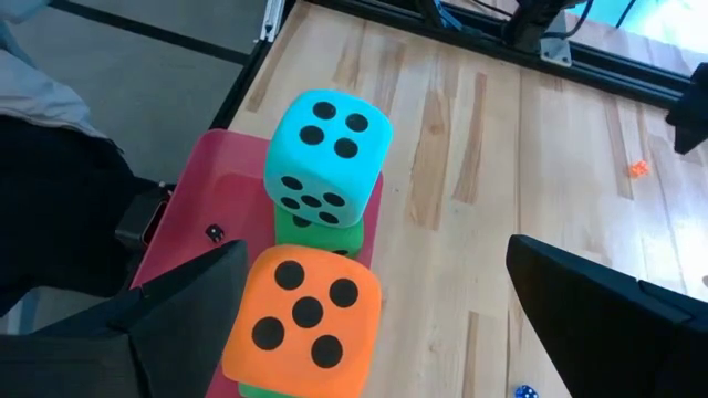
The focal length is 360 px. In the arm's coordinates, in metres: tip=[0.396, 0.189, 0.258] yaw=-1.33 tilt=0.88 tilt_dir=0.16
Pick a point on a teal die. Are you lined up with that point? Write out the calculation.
Teal die: at (326, 149)
Going straight down, the gripper lands at: (353, 324)
Error right in the picture ≈ -0.019 m
Error up in the picture ≈ 0.114 m
Picture right, in the arm's axes = (cos(yaw), sin(yaw)) = (cos(-1.33), sin(-1.33)) = (0.238, -0.971)
Picture up, in the arm's axes = (-sin(yaw), cos(yaw)) = (0.971, 0.238)
Move = error right × picture right + error up × picture up = -0.019 × (0.238, -0.971) + 0.114 × (0.971, 0.238) = (0.106, 0.046) m
New position = tip + move = (0.396, 0.189) + (0.106, 0.046) = (0.502, 0.235) m
Distance to move = √(0.106² + 0.046²) = 0.116 m
Lined up (within 0.02 m)? 0.116 ≥ 0.02, so no
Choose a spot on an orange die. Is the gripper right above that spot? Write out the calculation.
Orange die: at (304, 321)
Going straight down, the gripper lands at: (353, 324)
Error right in the picture ≈ -0.027 m
Error up in the picture ≈ 0.000 m
Picture right, in the arm's axes = (cos(yaw), sin(yaw)) = (cos(-1.33), sin(-1.33)) = (0.238, -0.971)
Picture up, in the arm's axes = (-sin(yaw), cos(yaw)) = (0.971, 0.238)
Move = error right × picture right + error up × picture up = -0.027 × (0.238, -0.971) + 0.000 × (0.971, 0.238) = (-0.006, 0.026) m
New position = tip + move = (0.396, 0.189) + (-0.006, 0.026) = (0.390, 0.215) m
Distance to move = √((-0.006)² + 0.026²) = 0.027 m
Lined up (within 0.02 m)? 0.027 ≥ 0.02, so no
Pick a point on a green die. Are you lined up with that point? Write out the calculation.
Green die: at (321, 234)
Going straight down, the gripper lands at: (353, 324)
Error right in the picture ≈ -0.020 m
Error up in the picture ≈ 0.086 m
Picture right, in the arm's axes = (cos(yaw), sin(yaw)) = (cos(-1.33), sin(-1.33)) = (0.238, -0.971)
Picture up, in the arm's axes = (-sin(yaw), cos(yaw)) = (0.971, 0.238)
Move = error right × picture right + error up × picture up = -0.020 × (0.238, -0.971) + 0.086 × (0.971, 0.238) = (0.079, 0.040) m
New position = tip + move = (0.396, 0.189) + (0.079, 0.040) = (0.475, 0.229) m
Distance to move = √(0.079² + 0.040²) = 0.089 m
Lined up (within 0.02 m)? 0.089 ≥ 0.02, so no
